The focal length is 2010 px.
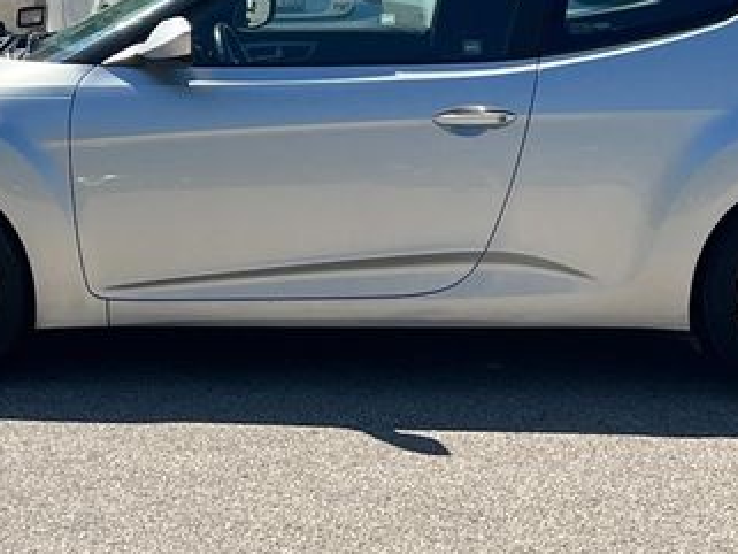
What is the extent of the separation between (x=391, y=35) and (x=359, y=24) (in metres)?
0.11

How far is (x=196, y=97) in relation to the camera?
20.8ft

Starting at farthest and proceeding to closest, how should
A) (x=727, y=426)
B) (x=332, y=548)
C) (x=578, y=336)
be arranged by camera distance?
(x=578, y=336), (x=727, y=426), (x=332, y=548)

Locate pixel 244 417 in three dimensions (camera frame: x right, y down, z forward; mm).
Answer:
(-386, 436, 6262)

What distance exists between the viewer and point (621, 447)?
6008mm

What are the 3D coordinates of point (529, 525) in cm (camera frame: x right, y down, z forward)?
(42, 65, 527)

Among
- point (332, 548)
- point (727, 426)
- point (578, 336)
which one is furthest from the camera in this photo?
point (578, 336)

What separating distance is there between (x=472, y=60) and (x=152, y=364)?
5.05 ft

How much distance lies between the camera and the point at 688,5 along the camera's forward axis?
647 centimetres

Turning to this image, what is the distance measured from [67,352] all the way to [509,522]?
227 centimetres

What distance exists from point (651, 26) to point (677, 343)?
142 cm

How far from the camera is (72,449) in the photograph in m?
5.89

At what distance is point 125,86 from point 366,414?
1.29 metres

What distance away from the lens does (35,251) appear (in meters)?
6.36

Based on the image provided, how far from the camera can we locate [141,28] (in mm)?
6466

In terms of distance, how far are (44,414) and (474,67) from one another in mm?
1736

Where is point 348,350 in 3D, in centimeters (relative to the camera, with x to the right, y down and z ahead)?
(-7, 26, 716)

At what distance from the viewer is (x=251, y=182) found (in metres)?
6.31

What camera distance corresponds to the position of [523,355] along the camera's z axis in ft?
23.4

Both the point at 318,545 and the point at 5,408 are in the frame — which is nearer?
the point at 318,545

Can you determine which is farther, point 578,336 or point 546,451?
point 578,336

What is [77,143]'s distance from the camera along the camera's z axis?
6.31 metres

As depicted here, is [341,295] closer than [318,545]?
No
